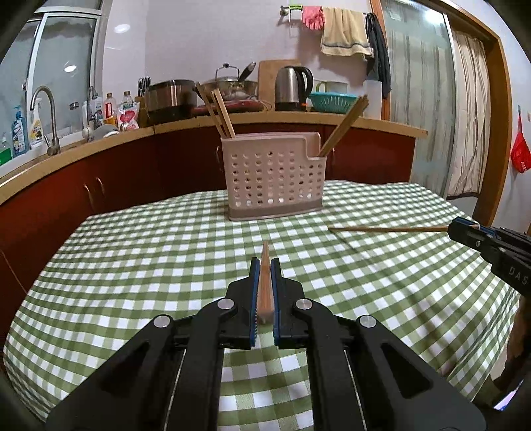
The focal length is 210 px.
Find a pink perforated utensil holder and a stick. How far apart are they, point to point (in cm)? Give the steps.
Pink perforated utensil holder: at (273, 172), depth: about 33.2 cm
Stick: at (356, 109), depth: about 26.8 cm
Difference in the image plane: about 16.0 cm
Depth difference = 33.2 - 26.8 = 6.4 cm
Distance = sqrt(difference in the image plane^2 + depth difference^2) = sqrt(16.0^2 + 6.4^2) = 17.2 cm
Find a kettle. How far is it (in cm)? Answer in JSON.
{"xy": [292, 93], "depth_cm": 77.8}
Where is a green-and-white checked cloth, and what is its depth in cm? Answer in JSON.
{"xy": [170, 256], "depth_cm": 27.4}
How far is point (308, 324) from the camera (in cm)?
6.7
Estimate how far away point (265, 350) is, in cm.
15.4
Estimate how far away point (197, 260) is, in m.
0.270
